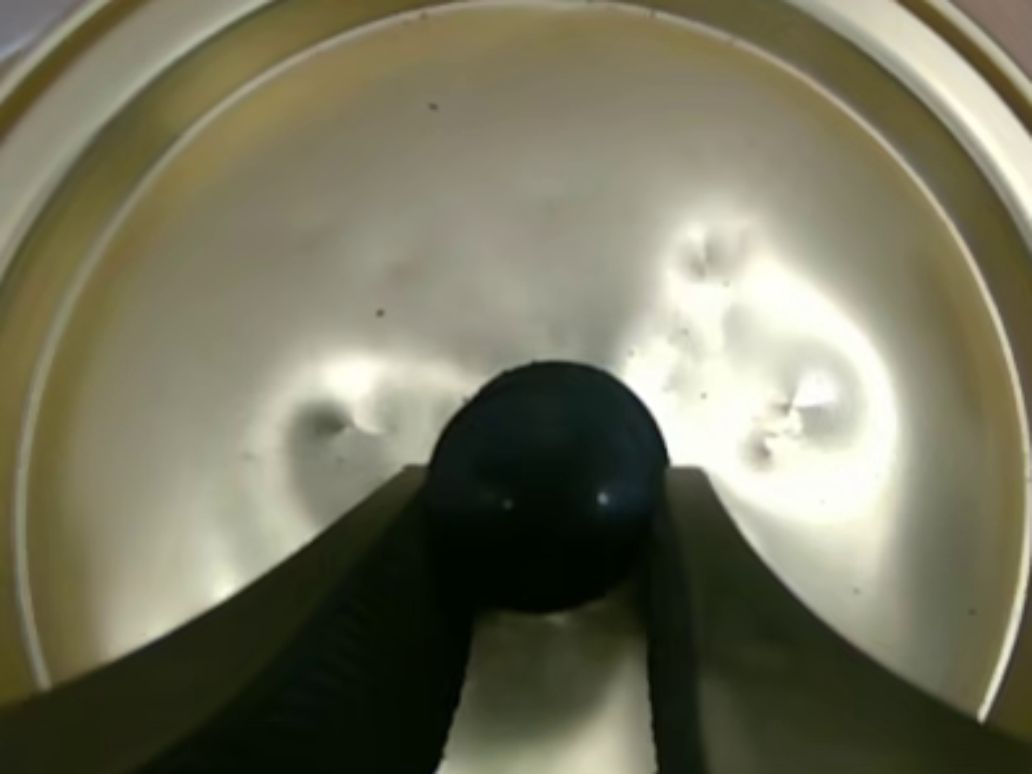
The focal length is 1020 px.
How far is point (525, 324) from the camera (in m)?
0.13
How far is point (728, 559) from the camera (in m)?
0.09
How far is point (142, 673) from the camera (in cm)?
7.2
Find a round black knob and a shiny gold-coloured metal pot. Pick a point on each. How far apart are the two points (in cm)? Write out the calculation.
Round black knob: at (545, 475), depth ≈ 10.8 cm
Shiny gold-coloured metal pot: at (433, 123), depth ≈ 13.1 cm
Gap in the image plane ≈ 4.4 cm
Depth gap = 13.1 − 10.8 = 2.3 cm
Straight-line distance = √(gap in the image plane² + depth gap²) = √(4.4² + 2.3²) = 5.0 cm
